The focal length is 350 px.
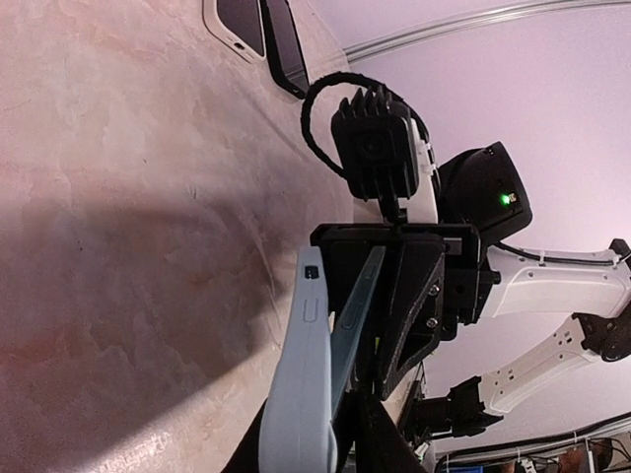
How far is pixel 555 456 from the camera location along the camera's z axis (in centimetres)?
57.3

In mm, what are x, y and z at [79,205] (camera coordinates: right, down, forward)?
(-93, -12, 114)

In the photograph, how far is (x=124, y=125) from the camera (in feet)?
0.466

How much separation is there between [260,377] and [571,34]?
945mm

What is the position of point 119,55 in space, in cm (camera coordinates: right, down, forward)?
(-10.0, -9.2, 14.1)

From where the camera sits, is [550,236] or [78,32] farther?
[550,236]

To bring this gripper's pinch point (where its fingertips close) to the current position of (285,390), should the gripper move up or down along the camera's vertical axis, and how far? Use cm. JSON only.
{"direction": "up", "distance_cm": 2.1}

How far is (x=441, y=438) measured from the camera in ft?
1.628

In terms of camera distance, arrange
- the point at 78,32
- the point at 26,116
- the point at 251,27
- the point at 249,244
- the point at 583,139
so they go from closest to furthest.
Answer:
the point at 26,116 → the point at 78,32 → the point at 249,244 → the point at 251,27 → the point at 583,139

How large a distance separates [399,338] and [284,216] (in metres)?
0.163

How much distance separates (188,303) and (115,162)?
0.247 ft

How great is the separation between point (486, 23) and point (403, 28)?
0.685ft

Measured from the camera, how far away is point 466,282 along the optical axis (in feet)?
0.611

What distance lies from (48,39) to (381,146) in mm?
158

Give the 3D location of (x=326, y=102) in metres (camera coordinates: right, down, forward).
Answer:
(0.015, -0.190, 0.469)

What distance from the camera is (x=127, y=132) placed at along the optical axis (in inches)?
5.63

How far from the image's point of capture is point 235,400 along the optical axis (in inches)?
6.78

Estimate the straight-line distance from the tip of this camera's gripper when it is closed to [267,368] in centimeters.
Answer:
12.3

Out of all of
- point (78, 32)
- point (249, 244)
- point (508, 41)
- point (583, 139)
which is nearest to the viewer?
point (78, 32)

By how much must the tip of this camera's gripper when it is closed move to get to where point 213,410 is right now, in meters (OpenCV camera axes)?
(-0.053, 0.036, 0.061)

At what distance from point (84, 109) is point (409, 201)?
17.2 cm

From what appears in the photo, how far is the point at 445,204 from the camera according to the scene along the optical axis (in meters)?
0.235

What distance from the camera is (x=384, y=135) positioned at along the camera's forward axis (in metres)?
0.146

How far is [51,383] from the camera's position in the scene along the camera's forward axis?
0.087 m

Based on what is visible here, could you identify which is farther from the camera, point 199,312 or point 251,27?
point 251,27

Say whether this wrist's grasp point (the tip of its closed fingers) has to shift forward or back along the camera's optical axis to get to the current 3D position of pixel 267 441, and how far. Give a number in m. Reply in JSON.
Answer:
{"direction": "back", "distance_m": 0.041}

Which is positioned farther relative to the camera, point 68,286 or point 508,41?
point 508,41
